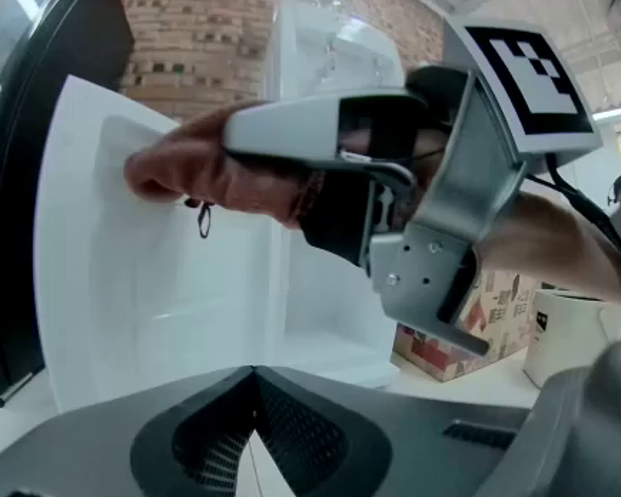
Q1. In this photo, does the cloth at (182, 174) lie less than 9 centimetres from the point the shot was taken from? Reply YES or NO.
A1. NO

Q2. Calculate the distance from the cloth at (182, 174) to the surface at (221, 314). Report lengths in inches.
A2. 8.2 inches

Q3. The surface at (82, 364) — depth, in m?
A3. 0.087 metres

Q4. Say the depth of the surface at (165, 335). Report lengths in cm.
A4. 18.2 centimetres

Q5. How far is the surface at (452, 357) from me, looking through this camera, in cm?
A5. 45.9 centimetres

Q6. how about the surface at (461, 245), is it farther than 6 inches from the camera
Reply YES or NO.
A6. NO

